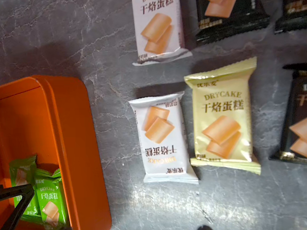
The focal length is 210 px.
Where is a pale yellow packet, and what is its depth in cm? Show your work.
Position in the image: (222, 114)
Endpoints: (220, 68), (224, 166)
Apparent span = √((224 - 220)² + (166 - 68)²) = 98 px
Real span ≈ 7.6 cm
Depth = focal length · real span / apparent span = 210 · 7.6 / 98 = 16.3 cm
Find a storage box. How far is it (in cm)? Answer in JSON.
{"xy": [76, 132], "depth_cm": 21.8}
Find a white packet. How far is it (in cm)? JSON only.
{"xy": [156, 6], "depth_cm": 18.4}
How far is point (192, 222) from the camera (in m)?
0.21
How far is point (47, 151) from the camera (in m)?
0.28
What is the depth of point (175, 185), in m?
0.21
